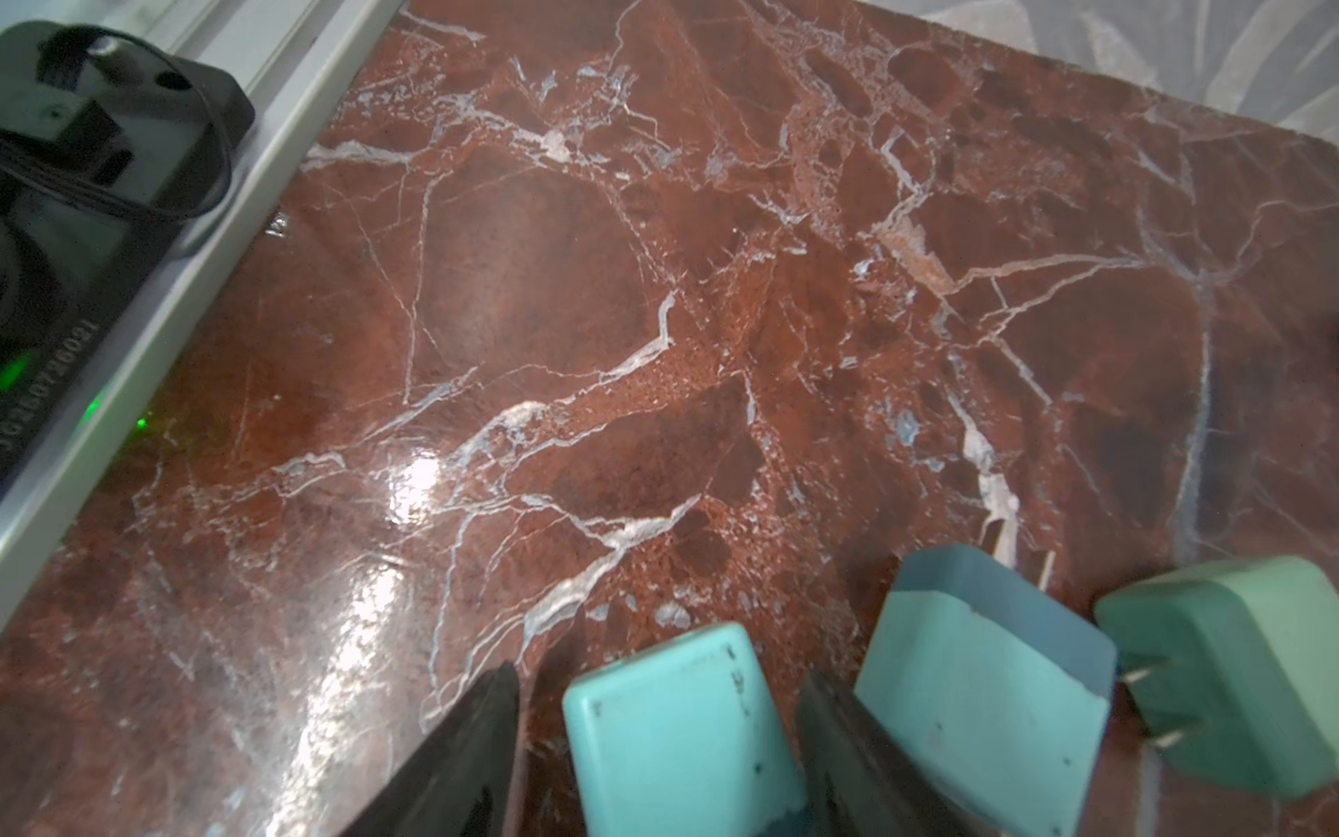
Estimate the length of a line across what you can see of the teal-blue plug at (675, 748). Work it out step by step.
Actual size ≈ 4.0 cm
Edge pixels: (574, 770), (782, 726)
Size in the image = √((782 − 574)² + (770 − 726)²) = 213 px
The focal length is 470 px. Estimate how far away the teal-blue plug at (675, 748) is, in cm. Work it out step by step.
Depth = focal length × actual size ÷ size in the image = 470 × 4.0 ÷ 213 = 8.8 cm
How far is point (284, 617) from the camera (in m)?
0.110
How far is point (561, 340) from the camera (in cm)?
14.2
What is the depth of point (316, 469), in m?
0.121
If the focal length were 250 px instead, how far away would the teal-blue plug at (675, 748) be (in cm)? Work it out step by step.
Depth = focal length × actual size ÷ size in the image = 250 × 4.0 ÷ 213 = 4.7 cm
